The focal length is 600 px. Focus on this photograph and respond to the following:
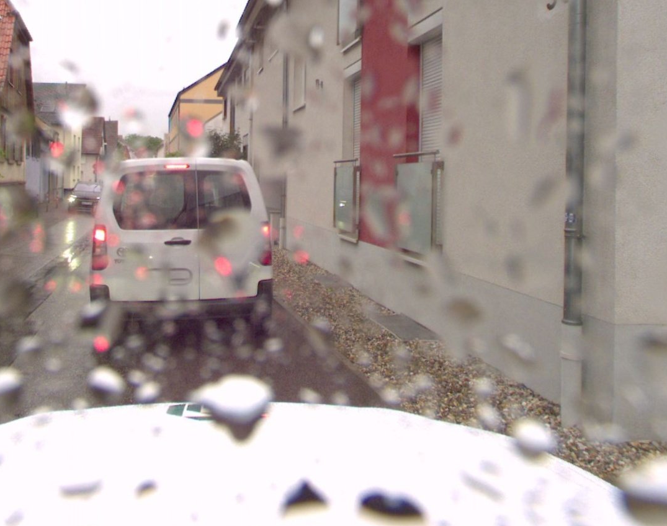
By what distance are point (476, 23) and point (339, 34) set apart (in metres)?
4.36

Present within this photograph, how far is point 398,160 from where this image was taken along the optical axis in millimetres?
7257

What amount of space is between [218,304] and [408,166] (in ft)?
9.30

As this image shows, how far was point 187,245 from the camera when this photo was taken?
5438 mm

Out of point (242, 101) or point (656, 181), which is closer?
point (656, 181)

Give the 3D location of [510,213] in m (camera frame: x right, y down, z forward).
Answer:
(1.33, -0.41, 5.14)

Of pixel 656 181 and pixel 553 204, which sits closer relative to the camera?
pixel 656 181

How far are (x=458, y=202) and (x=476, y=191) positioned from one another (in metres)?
0.32

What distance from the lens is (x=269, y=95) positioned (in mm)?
16018

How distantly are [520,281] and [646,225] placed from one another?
107cm

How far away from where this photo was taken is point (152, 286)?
17.7ft

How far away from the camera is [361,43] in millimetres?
8469

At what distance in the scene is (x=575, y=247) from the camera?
14.1ft

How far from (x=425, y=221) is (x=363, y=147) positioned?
2.42 metres

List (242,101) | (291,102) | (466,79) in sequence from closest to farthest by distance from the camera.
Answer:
(466,79), (291,102), (242,101)

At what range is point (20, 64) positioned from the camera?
2231cm

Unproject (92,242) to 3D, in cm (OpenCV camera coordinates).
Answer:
(-222, -16, 525)

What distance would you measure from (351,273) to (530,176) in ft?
15.1

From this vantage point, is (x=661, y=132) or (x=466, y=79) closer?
(x=661, y=132)

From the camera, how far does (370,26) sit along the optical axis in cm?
808

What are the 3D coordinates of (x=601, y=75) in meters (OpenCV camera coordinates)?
(1.62, -1.18, 4.06)

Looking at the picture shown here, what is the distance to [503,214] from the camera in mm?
5235

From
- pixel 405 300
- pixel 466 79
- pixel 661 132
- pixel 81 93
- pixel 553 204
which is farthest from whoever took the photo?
pixel 81 93
